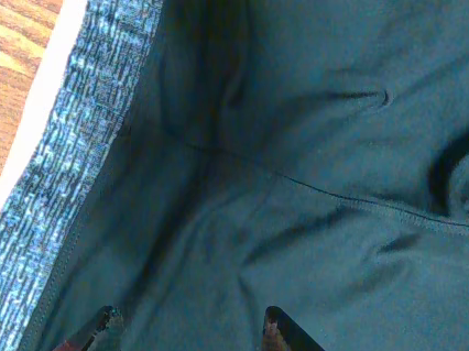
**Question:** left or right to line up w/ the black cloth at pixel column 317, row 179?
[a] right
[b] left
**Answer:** [a] right

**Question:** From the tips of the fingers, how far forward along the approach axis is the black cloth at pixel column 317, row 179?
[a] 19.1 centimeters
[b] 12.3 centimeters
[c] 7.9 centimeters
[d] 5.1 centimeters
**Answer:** [b] 12.3 centimeters

